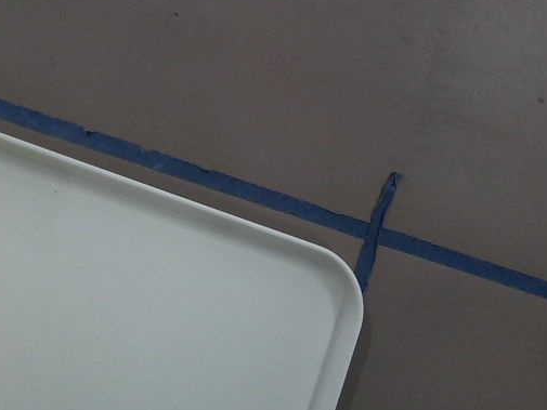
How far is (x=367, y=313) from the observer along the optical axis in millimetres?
279

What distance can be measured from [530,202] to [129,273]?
0.232 metres

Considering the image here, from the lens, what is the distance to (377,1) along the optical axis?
294mm

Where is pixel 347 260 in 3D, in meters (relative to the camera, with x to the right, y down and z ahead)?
(0.041, 0.031, 0.279)

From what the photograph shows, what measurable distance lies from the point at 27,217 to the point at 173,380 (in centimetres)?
11.2

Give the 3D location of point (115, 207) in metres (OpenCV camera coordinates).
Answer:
(-0.082, 0.001, 0.265)

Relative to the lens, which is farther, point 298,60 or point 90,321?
point 298,60

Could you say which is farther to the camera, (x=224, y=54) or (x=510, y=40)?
(x=510, y=40)

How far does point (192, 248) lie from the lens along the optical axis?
0.879 ft

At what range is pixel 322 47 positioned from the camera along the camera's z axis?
28.7 centimetres

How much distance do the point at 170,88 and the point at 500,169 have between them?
0.645 feet

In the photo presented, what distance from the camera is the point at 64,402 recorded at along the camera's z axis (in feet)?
0.834

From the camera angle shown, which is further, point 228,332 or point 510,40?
point 510,40

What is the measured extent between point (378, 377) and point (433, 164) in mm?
124

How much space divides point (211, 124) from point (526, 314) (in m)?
0.211

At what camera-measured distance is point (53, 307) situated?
257 millimetres

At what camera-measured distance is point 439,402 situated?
0.919 feet

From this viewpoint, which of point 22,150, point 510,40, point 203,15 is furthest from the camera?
point 510,40

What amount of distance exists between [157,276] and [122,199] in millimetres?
44

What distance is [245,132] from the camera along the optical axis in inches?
10.95

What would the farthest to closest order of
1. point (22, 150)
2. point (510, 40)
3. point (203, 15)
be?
1. point (510, 40)
2. point (203, 15)
3. point (22, 150)

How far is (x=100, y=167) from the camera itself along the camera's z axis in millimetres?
267

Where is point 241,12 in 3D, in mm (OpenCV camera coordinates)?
(-18, -109, 283)
